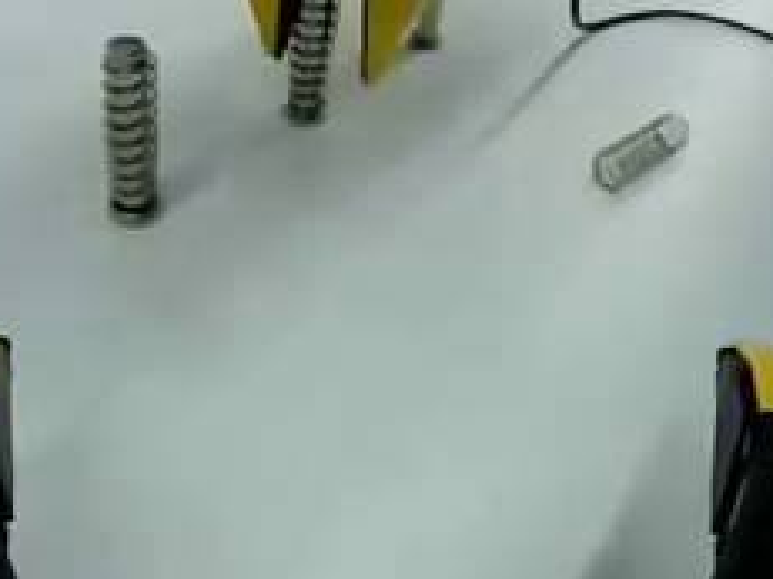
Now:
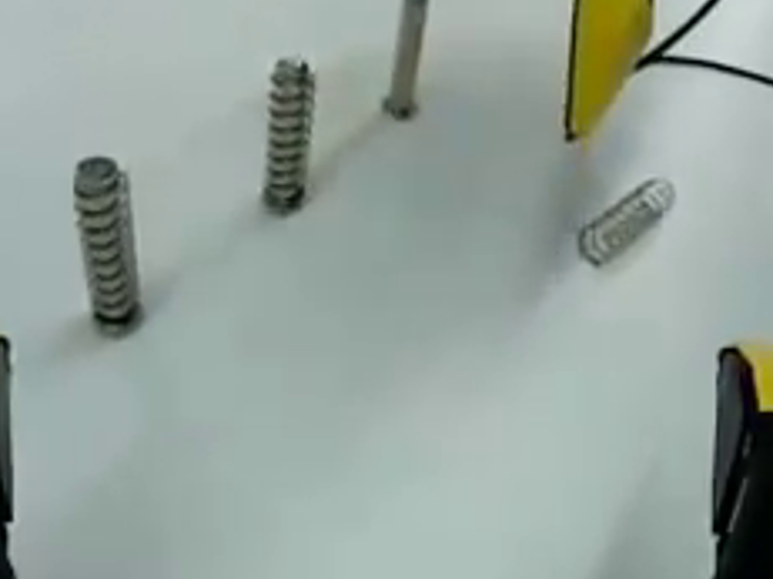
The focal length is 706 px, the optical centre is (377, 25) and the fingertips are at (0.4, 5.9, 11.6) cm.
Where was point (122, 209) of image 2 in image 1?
[148, 88]
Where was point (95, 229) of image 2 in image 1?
[119, 107]
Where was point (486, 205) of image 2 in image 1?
[503, 139]
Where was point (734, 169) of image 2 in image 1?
[750, 124]
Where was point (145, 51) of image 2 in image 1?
out of view
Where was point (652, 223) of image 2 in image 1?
[667, 157]
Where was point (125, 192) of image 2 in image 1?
[153, 73]
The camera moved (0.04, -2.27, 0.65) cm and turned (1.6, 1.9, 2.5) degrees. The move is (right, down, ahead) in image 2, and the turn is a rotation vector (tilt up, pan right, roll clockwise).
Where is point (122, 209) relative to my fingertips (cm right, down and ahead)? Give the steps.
Match in image 1: (148, 88)
Lens distortion: too large to triangulate
Depth by eye ~ 17.4 cm
Right of the camera ~ -6.8 cm
Down from the camera ~ 4.9 cm
Offset = (right, down, depth) - fingertips = (-6.8, 4.9, 17.4) - (0.4, 5.9, 11.6) = (-7.2, -1.0, 5.8) cm
Between the fingers? no
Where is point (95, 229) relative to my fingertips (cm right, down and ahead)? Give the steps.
Match in image 1: (119, 107)
Lens distortion: too large to triangulate
Depth by eye ~ 17.2 cm
Right of the camera ~ -7.5 cm
Down from the camera ~ 5.4 cm
Offset = (right, down, depth) - fingertips = (-7.5, 5.4, 17.2) - (0.4, 5.9, 11.6) = (-7.9, -0.5, 5.6) cm
Between the fingers? no
